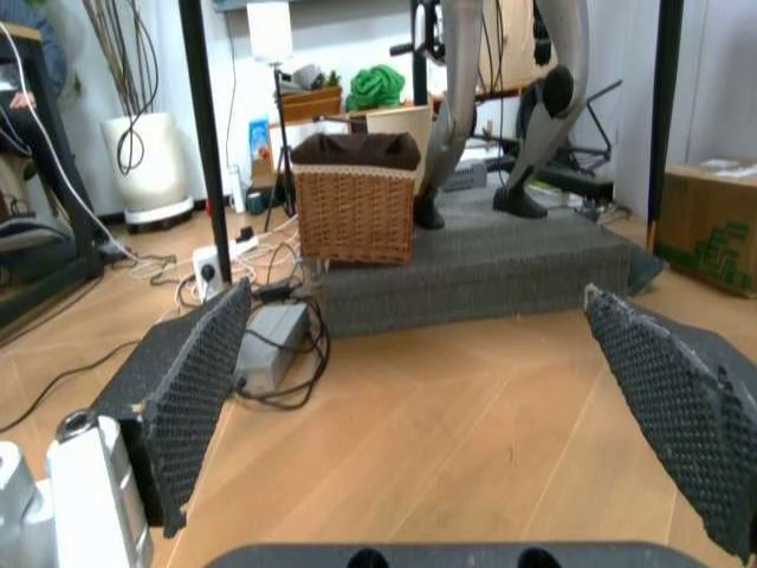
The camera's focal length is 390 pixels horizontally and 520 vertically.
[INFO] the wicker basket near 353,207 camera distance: 96.4 cm
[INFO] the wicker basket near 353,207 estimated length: 28.3 cm
